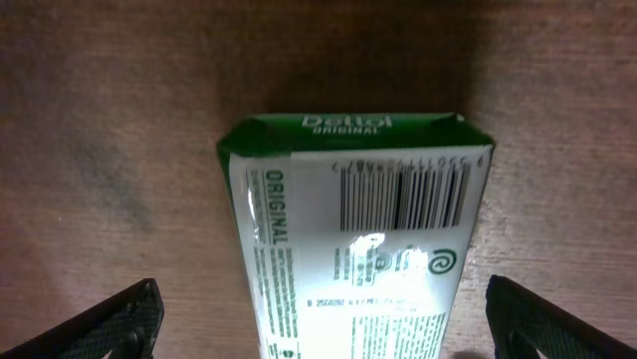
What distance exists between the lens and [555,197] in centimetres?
9.8

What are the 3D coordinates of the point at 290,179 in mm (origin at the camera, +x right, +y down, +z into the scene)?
(-5, 0, 65)

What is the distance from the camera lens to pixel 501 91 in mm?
83

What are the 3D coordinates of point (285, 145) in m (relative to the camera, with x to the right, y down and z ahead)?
(-0.006, -0.007, 0.066)

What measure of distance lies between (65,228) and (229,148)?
8.7 cm

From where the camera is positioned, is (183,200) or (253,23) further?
(183,200)

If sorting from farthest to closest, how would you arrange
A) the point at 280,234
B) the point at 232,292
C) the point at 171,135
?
the point at 232,292
the point at 171,135
the point at 280,234

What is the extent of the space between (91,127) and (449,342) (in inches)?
5.93

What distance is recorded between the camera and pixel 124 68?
85 millimetres

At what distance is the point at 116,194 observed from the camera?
104 millimetres

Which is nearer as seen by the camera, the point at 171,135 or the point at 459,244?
the point at 459,244

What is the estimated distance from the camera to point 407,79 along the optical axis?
0.083 m

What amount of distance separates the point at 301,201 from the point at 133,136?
5.9 centimetres

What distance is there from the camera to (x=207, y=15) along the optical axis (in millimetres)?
78

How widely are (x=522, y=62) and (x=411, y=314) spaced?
7.0 cm

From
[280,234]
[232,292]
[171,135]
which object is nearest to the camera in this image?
[280,234]

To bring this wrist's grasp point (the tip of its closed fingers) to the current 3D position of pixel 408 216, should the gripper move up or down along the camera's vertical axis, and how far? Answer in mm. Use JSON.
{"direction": "up", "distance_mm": 27}

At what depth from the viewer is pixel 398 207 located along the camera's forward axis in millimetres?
68

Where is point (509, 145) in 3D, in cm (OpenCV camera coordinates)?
(5.4, -0.9, 9.0)

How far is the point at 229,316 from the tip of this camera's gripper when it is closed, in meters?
0.053

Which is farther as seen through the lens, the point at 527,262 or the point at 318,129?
the point at 527,262

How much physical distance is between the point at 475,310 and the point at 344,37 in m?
0.109

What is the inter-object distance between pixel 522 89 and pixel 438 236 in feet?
0.151

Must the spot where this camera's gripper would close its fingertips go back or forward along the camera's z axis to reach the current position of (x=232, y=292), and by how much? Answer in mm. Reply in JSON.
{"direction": "forward", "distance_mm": 28}

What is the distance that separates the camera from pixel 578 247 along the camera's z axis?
0.106 metres

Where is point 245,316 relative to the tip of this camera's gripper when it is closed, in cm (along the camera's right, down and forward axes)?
(-2.8, 2.1, 3.4)

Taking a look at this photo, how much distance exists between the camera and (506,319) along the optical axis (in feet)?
0.276
